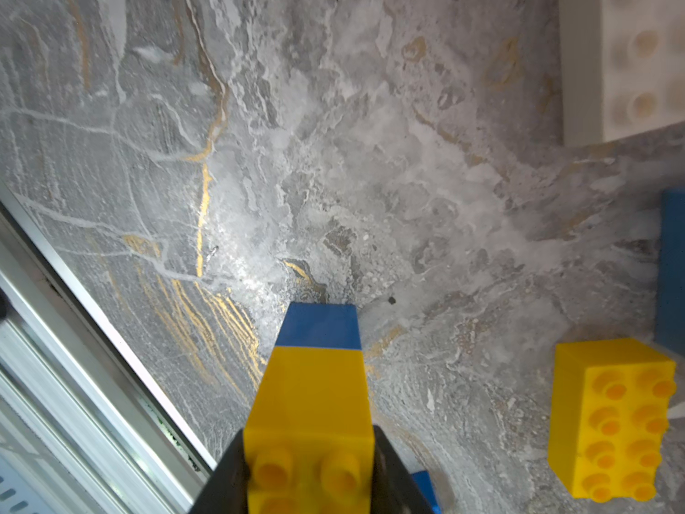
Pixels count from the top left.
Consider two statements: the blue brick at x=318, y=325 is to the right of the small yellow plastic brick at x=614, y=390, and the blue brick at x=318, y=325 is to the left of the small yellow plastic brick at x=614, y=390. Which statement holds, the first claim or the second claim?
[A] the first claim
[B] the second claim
[B] the second claim
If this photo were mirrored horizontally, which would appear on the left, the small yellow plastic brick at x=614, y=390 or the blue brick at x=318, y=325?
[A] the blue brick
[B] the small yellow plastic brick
[B] the small yellow plastic brick
